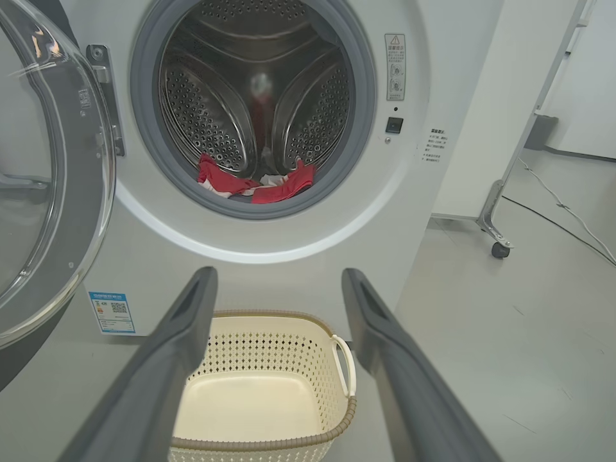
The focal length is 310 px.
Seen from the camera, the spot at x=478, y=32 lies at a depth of 39 cm.
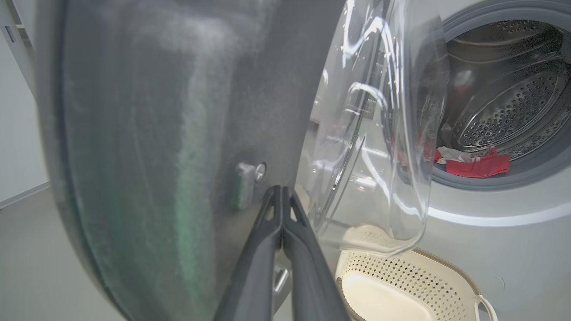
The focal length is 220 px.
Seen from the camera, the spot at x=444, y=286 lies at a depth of 48 cm.
